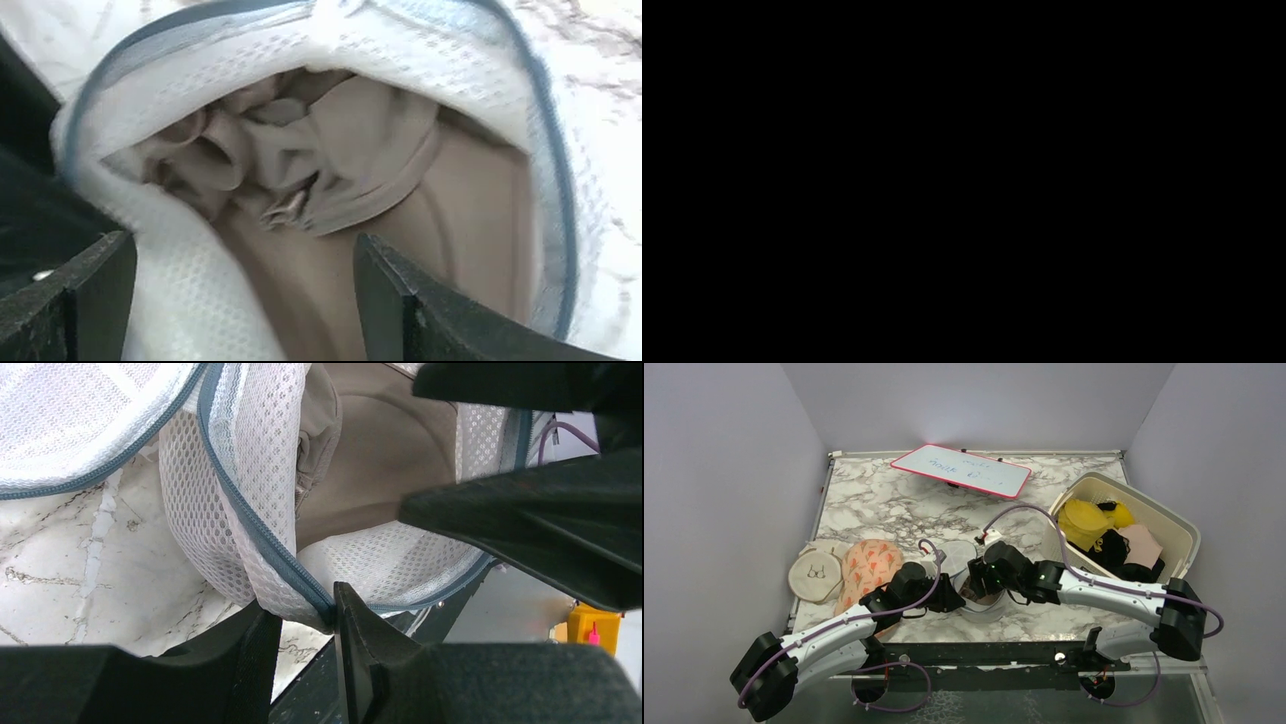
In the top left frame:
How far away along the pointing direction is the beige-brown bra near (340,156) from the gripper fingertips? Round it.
6 centimeters
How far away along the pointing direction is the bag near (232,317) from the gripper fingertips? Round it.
1 centimeter
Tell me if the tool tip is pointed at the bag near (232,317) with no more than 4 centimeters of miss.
no
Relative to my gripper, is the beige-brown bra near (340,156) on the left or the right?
right
